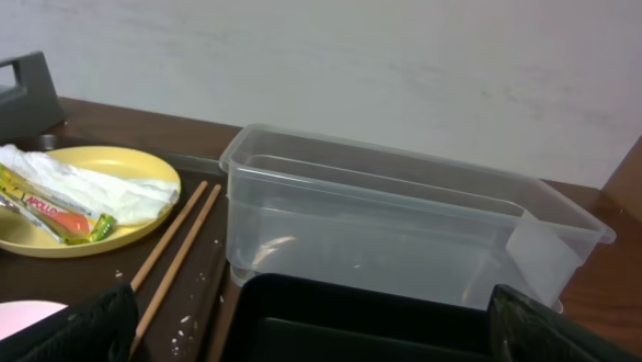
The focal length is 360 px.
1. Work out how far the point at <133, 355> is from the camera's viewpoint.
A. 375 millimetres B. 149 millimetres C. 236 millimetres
C. 236 millimetres
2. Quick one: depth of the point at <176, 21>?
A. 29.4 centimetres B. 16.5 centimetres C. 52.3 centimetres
C. 52.3 centimetres
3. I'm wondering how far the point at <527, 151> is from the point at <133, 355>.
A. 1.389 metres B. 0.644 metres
B. 0.644 metres
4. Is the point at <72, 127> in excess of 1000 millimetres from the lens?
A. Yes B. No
B. No
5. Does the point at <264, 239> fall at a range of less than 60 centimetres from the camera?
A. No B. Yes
B. Yes
